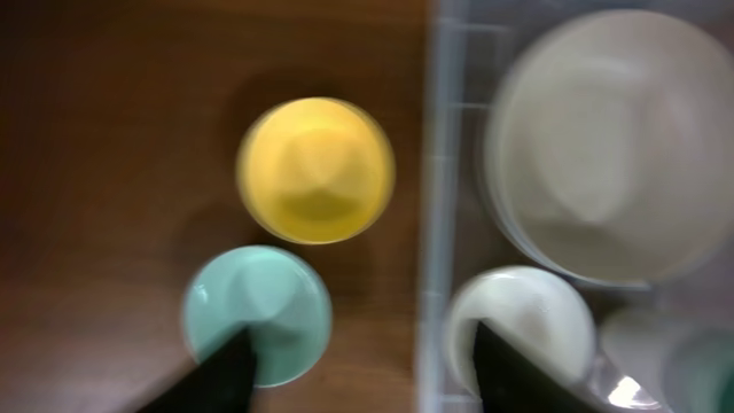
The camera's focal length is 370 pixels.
How far away from the viewer does pixel (449, 390) sit?
A: 16.7cm B: 7.7cm C: 35.8cm D: 77.0cm

C

How far away from the viewer does pixel (115, 25) sit?
A: 3.3cm B: 15.7cm C: 34.6cm D: 7.2cm

C

How far away from the viewer does pixel (182, 134) sit?
A: 24.2cm B: 50.6cm C: 35.0cm

C

How far away from the viewer does pixel (492, 68) sit?
A: 34.9cm B: 23.9cm

A

